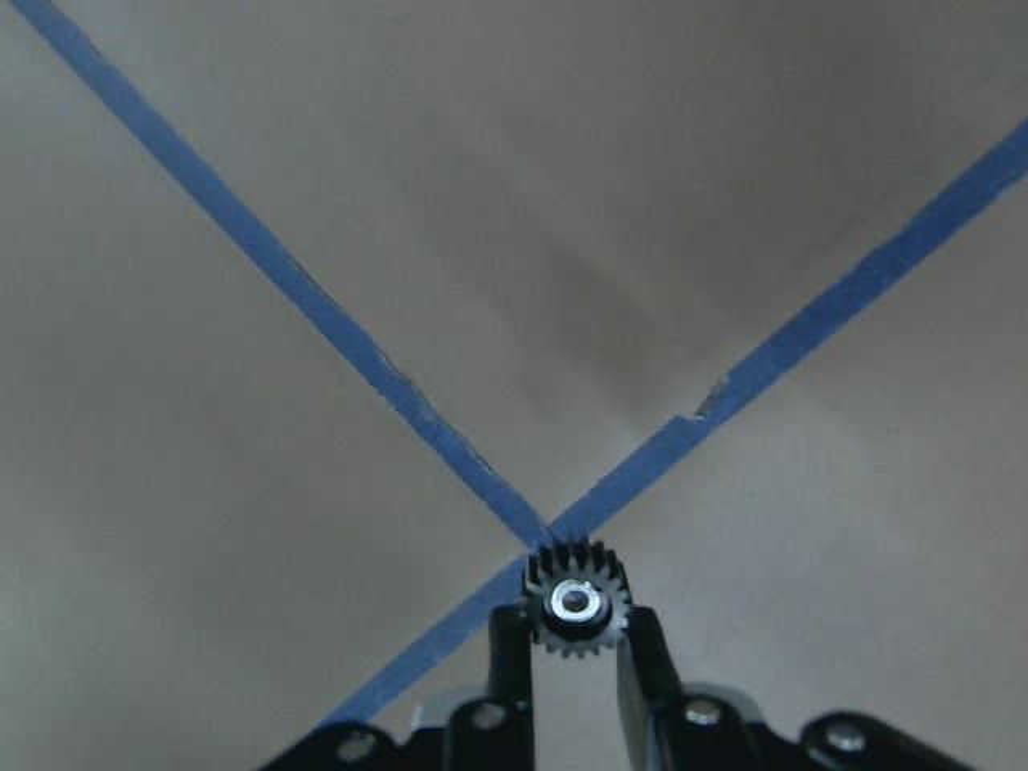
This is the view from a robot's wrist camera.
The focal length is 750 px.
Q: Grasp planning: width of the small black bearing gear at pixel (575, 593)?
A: 2.2 centimetres
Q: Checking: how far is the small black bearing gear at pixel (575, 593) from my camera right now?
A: 15.9 centimetres
